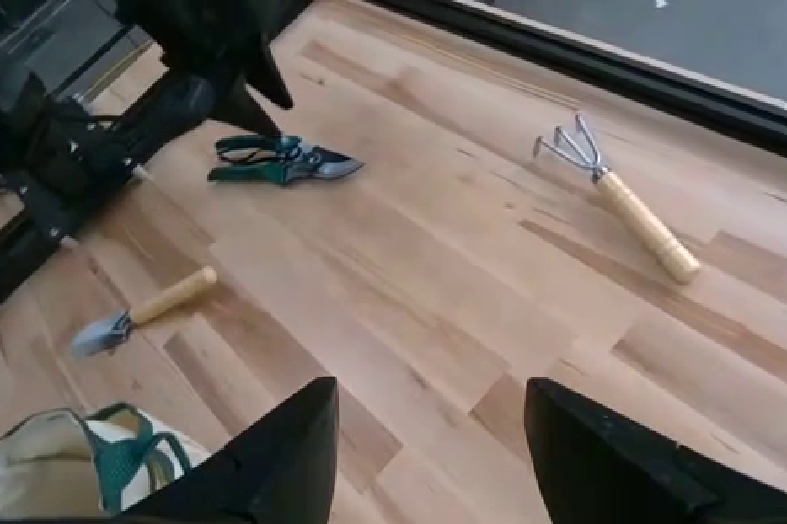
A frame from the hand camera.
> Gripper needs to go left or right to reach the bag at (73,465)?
left
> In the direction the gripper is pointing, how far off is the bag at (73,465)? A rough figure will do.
19 cm
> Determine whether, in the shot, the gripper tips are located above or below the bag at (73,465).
above
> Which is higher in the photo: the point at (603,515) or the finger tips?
the finger tips
